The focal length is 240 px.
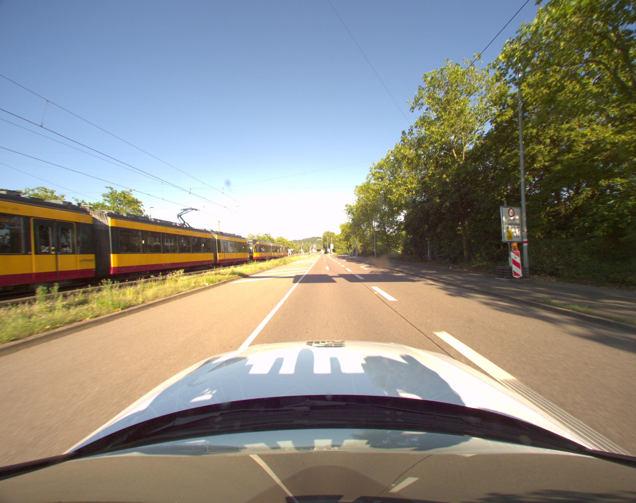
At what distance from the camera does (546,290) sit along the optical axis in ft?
26.3

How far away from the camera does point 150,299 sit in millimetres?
6839

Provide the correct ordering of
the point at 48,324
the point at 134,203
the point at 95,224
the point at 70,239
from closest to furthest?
the point at 48,324 < the point at 70,239 < the point at 95,224 < the point at 134,203

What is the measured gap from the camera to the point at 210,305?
6.66 m

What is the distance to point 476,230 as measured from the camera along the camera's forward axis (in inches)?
574

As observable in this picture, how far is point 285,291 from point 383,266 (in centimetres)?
1544

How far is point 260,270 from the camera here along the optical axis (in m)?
18.2

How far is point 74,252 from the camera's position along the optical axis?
10.2 metres

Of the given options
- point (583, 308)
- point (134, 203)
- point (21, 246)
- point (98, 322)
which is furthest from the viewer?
point (134, 203)

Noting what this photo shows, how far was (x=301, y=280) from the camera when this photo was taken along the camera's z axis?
505 inches

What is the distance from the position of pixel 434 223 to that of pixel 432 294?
526 inches

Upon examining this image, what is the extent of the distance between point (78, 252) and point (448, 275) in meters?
18.2

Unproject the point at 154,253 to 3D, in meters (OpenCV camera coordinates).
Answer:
(-10.65, 0.23, 15.08)

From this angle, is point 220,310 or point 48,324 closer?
point 48,324

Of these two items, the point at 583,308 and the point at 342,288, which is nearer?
the point at 583,308

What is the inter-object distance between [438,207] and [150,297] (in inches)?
660

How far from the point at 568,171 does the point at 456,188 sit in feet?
15.7

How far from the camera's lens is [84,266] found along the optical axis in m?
10.6

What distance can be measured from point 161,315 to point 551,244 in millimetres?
14562

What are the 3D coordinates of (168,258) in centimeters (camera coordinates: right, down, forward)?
(-1064, 58, 1648)

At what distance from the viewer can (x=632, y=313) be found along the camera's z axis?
5.14 meters

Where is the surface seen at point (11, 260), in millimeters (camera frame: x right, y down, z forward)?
(-10642, 355, 8143)

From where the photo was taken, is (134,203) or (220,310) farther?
(134,203)
